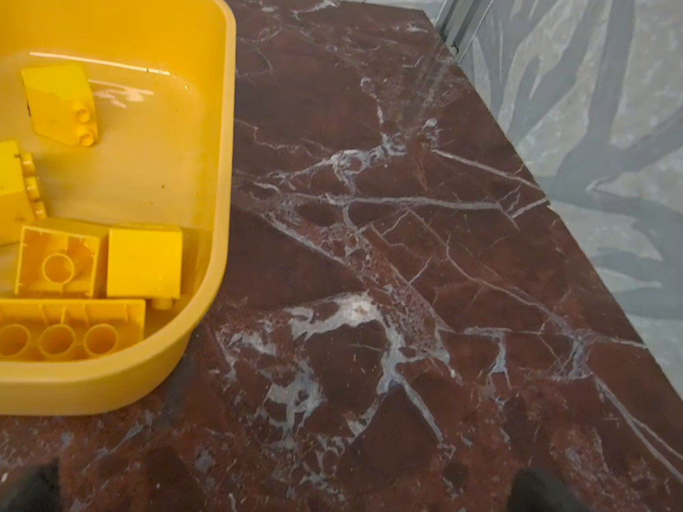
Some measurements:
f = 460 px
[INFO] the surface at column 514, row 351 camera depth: 10.5 inches.
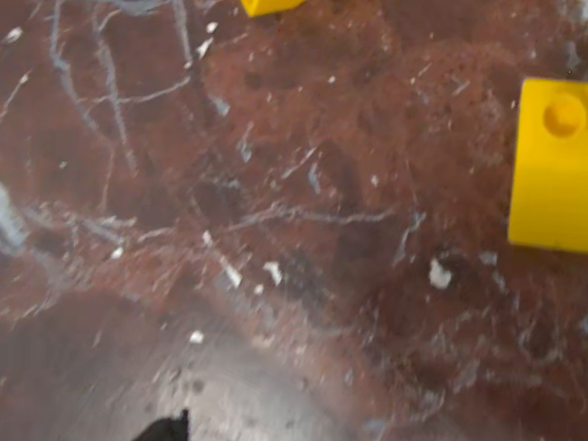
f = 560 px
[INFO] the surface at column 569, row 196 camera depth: 4.0 inches.
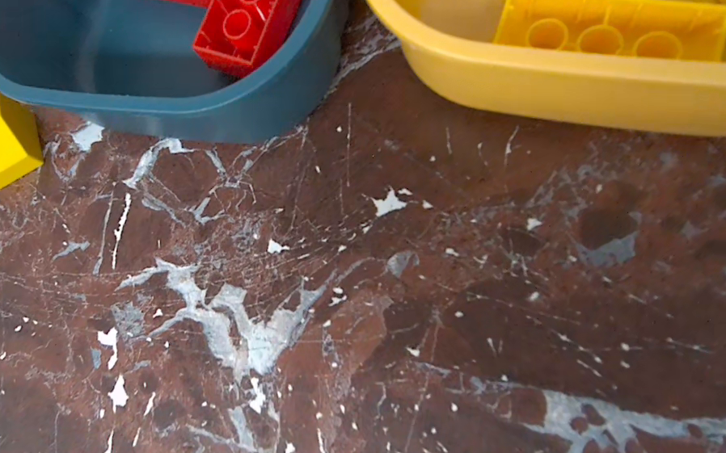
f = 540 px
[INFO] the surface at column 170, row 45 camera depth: 10.1 inches.
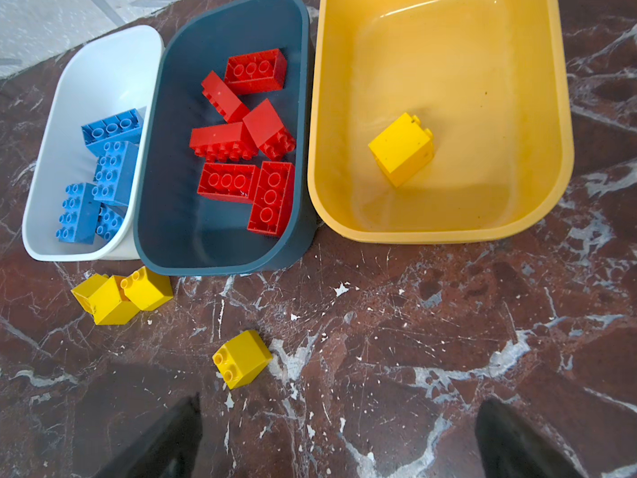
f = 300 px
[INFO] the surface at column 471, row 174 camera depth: 9.5 inches.
